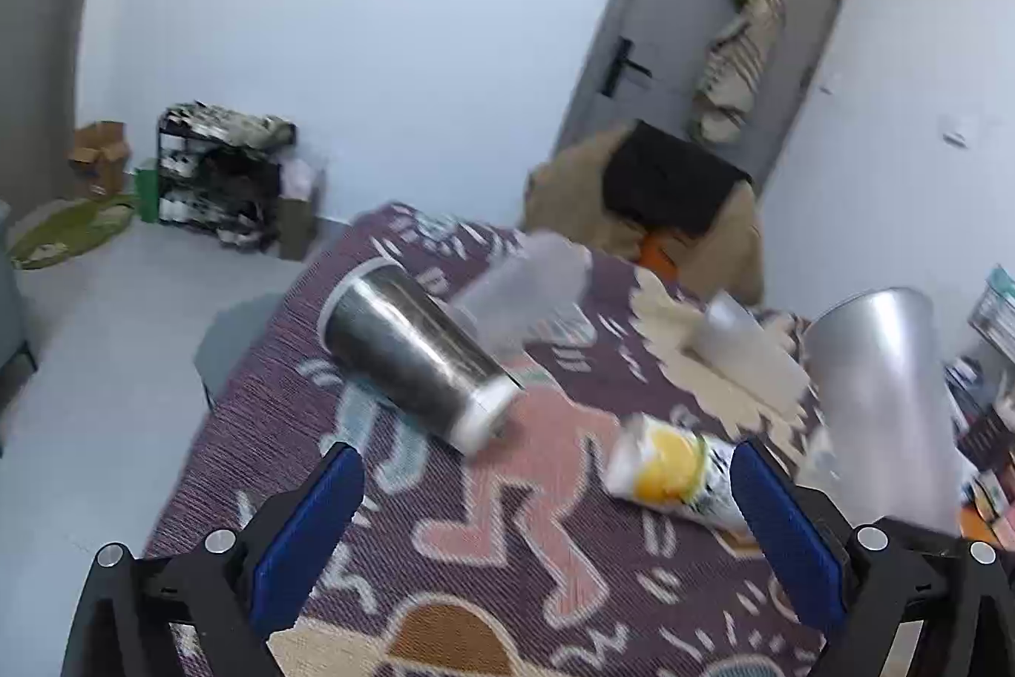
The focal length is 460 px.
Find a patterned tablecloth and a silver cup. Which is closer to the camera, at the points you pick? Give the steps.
Patterned tablecloth: pixel (531, 583), depth ≈ 24.2 cm
Silver cup: pixel (415, 361), depth ≈ 28.9 cm
Comparison: 24.2 < 28.9
Answer: patterned tablecloth
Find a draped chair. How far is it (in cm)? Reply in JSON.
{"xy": [663, 197], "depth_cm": 99.8}
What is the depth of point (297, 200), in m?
1.523
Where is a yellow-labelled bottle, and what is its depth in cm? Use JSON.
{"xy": [675, 468], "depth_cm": 28.9}
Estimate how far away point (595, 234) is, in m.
1.094
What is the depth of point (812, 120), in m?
1.478
